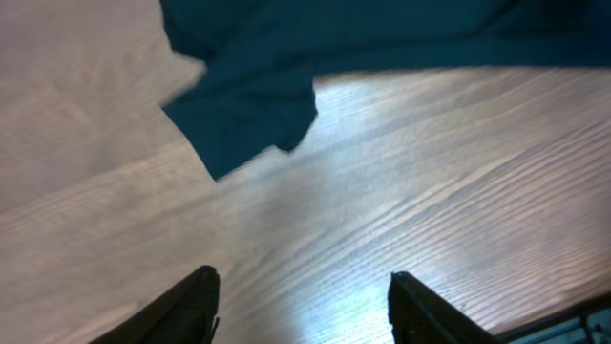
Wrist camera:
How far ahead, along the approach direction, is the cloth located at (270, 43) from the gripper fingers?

12.6 in.

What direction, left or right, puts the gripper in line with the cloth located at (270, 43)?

Left.

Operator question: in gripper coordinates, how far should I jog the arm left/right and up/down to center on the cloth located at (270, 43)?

Left 1.7 in, then up 1.9 in.

